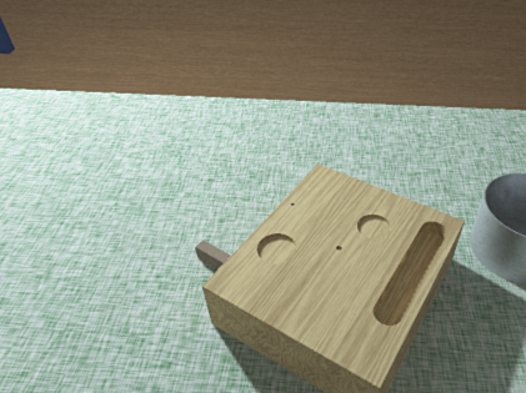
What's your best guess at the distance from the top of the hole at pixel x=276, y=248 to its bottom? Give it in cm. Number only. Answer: 0.5
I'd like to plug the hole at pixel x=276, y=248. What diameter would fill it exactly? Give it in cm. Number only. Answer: 4.1
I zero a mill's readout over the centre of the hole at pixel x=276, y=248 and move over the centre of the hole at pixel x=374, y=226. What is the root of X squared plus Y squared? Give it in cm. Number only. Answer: 10.9
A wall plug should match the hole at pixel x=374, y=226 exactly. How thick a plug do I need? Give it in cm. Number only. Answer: 3.7
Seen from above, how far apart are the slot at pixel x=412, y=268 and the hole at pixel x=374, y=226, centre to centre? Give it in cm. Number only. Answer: 6.6
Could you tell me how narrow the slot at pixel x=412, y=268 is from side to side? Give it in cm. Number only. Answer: 2.8
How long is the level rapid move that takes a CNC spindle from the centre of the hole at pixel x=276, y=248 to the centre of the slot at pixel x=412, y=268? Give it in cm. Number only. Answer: 14.0
